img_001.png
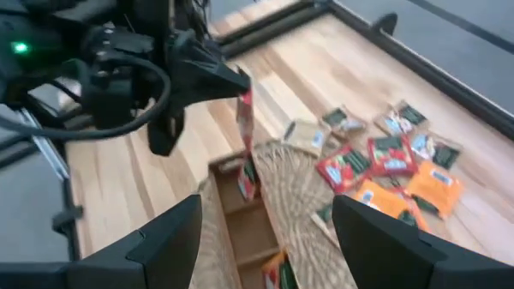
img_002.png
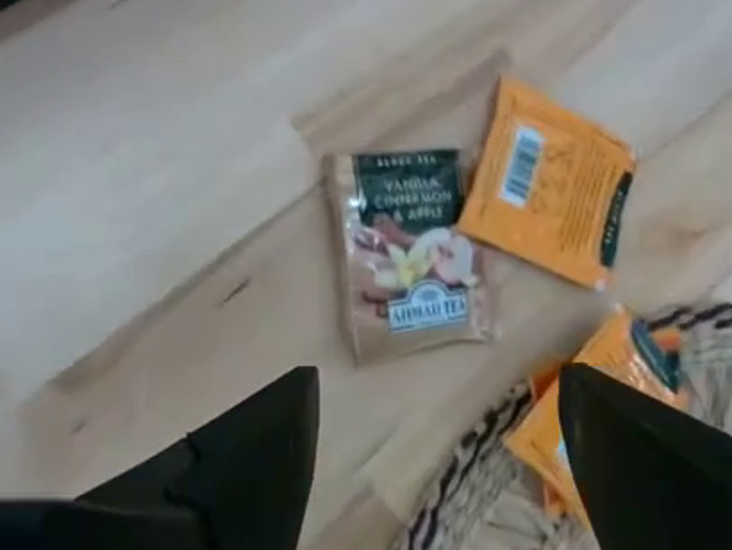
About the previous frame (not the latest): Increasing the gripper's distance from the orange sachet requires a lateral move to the left.
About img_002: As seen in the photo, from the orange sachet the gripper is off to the left.
